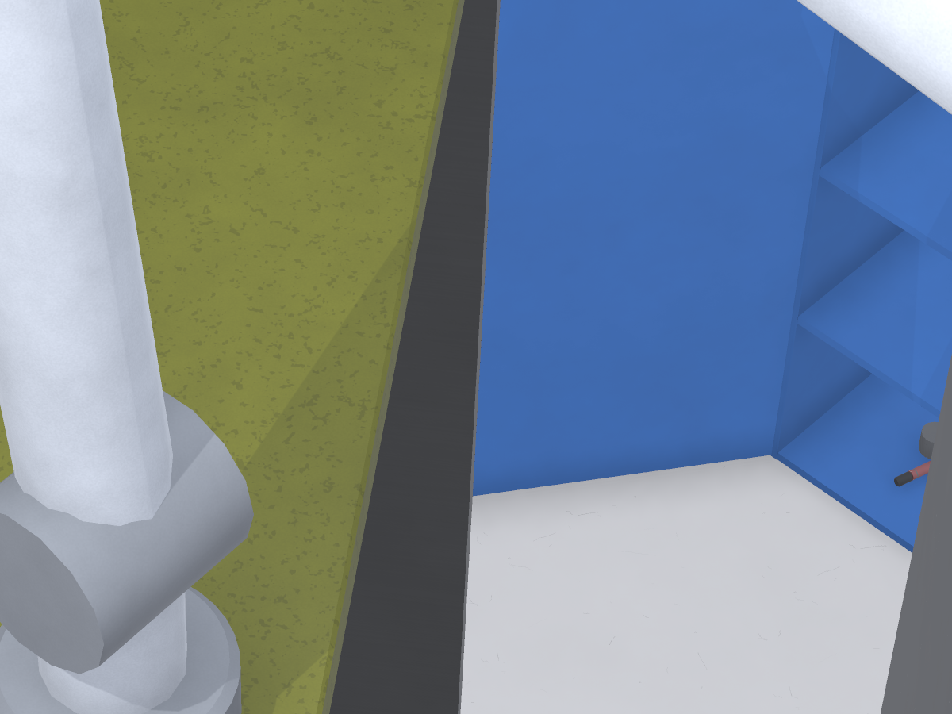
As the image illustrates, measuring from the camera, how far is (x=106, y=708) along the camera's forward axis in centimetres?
130.8

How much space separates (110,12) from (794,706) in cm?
102.1

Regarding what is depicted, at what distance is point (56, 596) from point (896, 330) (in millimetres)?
1352

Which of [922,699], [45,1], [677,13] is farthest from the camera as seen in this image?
[677,13]

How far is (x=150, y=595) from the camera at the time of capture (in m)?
1.251

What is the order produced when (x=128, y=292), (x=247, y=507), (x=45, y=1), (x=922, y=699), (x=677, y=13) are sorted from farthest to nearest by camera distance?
(x=677, y=13), (x=922, y=699), (x=247, y=507), (x=128, y=292), (x=45, y=1)

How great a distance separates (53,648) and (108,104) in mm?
227

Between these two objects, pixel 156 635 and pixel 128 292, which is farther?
pixel 156 635

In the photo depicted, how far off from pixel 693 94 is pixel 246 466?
37.50 inches

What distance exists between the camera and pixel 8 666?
4.356ft

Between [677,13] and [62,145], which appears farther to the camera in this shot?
[677,13]

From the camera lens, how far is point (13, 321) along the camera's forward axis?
1.175 m

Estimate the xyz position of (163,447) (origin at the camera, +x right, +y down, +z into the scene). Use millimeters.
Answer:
(-107, 31, 1239)

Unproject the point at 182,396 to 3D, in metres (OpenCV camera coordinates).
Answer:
(-0.120, 0.016, 1.468)

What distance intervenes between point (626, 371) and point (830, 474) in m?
0.190

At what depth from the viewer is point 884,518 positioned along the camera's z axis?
2591 mm

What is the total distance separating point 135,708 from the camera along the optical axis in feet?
4.304

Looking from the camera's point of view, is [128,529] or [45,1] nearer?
[45,1]

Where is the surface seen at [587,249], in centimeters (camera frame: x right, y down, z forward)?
(7.5, -7.3, 243.0)

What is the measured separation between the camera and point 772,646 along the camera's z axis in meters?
2.517

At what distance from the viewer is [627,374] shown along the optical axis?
99.73 inches

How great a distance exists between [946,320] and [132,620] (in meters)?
1.359

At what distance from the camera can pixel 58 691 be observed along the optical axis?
1.314 meters
